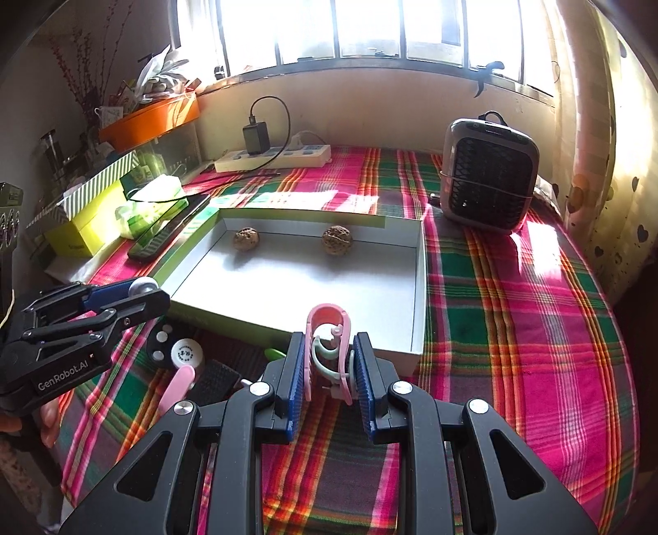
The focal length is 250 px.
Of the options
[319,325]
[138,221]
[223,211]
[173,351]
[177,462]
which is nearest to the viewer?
[177,462]

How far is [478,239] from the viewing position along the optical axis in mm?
260

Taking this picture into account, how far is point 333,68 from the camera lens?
1.332ft

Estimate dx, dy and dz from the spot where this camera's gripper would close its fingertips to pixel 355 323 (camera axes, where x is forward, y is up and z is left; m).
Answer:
(0.068, -0.001, -0.022)

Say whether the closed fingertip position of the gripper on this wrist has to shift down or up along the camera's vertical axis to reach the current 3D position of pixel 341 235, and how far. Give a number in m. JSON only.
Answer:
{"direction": "up", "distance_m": 0.075}

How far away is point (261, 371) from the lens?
0.576 ft

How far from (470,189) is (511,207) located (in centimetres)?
5.4

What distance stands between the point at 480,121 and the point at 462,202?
0.101 metres

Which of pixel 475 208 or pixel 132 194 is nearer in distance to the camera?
pixel 475 208

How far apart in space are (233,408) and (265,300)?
0.160 meters

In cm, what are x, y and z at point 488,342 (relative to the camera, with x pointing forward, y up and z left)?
(17.1, -5.4, -13.2)

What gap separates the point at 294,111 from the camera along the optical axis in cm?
49.0

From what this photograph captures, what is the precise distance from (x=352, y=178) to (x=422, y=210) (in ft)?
0.465

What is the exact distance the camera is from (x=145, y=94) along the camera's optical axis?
32.8 centimetres

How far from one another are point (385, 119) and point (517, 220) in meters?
0.372

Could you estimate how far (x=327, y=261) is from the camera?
0.823 feet

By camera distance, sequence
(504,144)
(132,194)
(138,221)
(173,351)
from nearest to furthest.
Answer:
1. (173,351)
2. (504,144)
3. (138,221)
4. (132,194)

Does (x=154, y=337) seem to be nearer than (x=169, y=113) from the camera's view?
Yes

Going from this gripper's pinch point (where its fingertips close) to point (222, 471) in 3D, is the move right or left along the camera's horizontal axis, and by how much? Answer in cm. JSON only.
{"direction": "left", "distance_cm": 2.5}

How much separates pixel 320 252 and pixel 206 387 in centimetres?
16.9

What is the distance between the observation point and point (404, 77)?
38.4 centimetres

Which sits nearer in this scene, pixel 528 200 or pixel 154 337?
pixel 154 337

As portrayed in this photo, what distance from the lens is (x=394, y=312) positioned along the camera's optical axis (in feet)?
0.660

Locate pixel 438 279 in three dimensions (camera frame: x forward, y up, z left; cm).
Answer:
(22.5, -0.4, -10.6)

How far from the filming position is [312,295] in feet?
0.731

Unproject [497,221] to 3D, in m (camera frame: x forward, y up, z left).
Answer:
(0.245, 0.065, -0.201)

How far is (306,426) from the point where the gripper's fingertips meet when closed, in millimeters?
65
